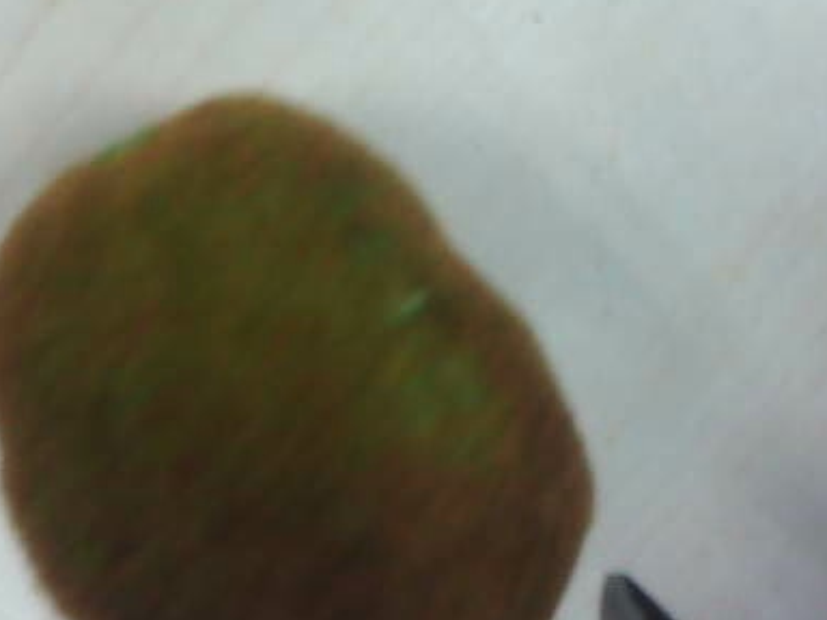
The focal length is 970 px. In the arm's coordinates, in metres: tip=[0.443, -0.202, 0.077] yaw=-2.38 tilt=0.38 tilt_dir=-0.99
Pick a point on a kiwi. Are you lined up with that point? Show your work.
Kiwi: at (278, 401)
Going straight down, the gripper lands at: (222, 547)
Error right in the picture ~ 0.006 m
Error up in the picture ~ 0.015 m
Picture right, in the arm's axes = (cos(yaw), sin(yaw)) = (cos(-2.38), sin(-2.38)) = (-0.724, -0.690)
Picture up, in the arm's axes = (-sin(yaw), cos(yaw)) = (0.690, -0.724)
Move = error right * picture right + error up * picture up = 0.006 * (-0.724, -0.690) + 0.015 * (0.690, -0.724) = (0.006, -0.015) m
Goal = tip + move = (0.443, -0.202) + (0.006, -0.015) = (0.449, -0.217) m
Distance to move = sqrt(0.006**2 + (-0.015)**2) = 0.016 m
Lined up (within 0.02 m)? 0.016 < 0.02, so yes
